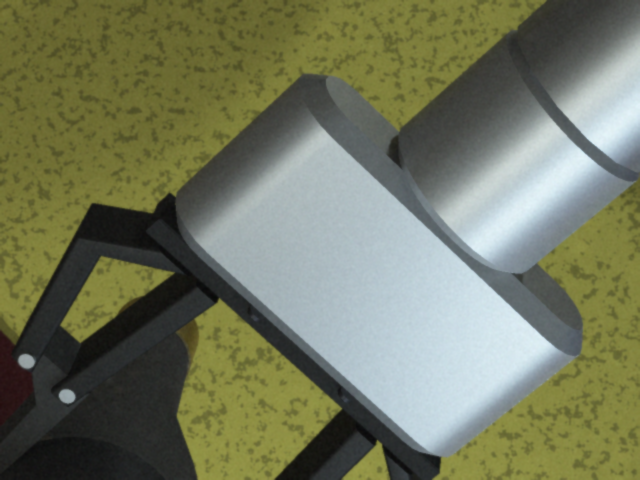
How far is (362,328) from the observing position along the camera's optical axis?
0.520m

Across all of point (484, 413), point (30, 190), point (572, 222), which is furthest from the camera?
point (30, 190)

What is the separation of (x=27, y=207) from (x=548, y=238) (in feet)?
1.634

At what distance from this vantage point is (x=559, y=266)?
94.8cm

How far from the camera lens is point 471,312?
1.686ft

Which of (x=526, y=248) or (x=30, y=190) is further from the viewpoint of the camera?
(x=30, y=190)

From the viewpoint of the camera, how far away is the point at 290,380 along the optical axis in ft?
3.024

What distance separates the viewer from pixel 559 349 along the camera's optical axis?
1.698 ft

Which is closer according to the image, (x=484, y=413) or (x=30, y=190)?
(x=484, y=413)

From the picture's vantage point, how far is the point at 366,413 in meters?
0.539

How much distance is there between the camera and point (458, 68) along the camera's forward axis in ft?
3.249

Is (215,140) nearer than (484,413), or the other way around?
(484,413)

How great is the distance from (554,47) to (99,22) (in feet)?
1.797

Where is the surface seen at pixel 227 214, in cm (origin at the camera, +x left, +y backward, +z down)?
(2.4, -51.0, -0.7)

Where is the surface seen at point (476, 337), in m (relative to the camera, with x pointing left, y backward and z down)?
(-0.041, -0.517, 0.026)

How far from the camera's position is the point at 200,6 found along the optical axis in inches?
39.42

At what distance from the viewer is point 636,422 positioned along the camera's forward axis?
36.12 inches

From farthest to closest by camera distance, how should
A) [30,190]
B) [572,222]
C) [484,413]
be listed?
1. [30,190]
2. [484,413]
3. [572,222]

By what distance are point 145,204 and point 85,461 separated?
0.414 metres

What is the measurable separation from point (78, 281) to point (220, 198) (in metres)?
0.048

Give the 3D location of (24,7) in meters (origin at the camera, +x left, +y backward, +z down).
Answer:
(0.150, -0.999, -0.118)

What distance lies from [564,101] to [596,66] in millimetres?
12

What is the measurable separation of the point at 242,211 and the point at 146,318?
1.79 inches
